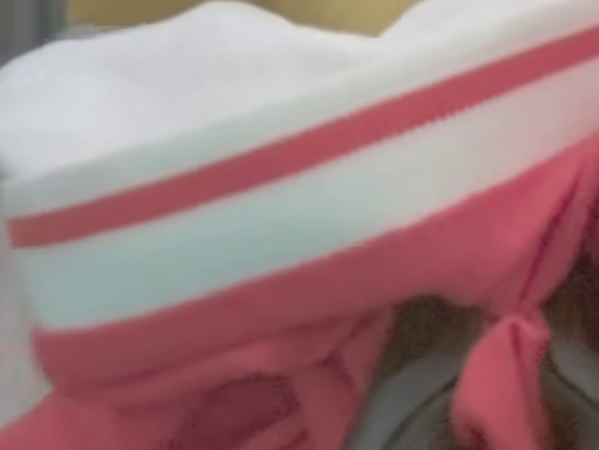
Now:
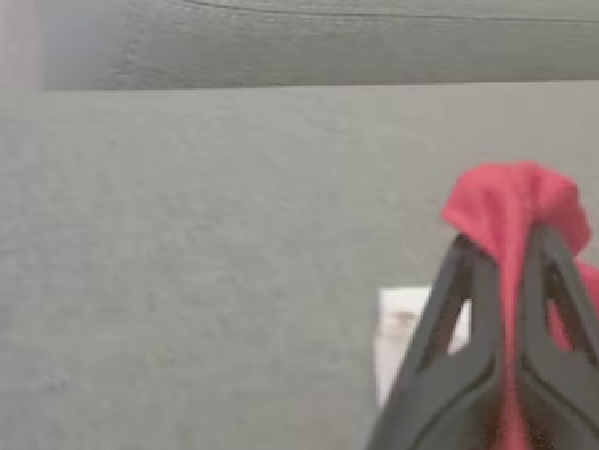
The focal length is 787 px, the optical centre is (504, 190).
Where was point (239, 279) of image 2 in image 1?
out of view
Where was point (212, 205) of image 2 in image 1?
out of view
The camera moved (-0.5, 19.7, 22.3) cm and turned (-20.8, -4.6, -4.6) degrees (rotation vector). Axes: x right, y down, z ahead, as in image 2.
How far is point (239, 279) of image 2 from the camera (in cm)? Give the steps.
Same point in image 1: out of view, so can't triangulate
Estimated depth ≈ 22.8 cm
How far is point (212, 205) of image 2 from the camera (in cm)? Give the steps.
Same point in image 1: out of view, so can't triangulate
Estimated depth ≈ 25.2 cm
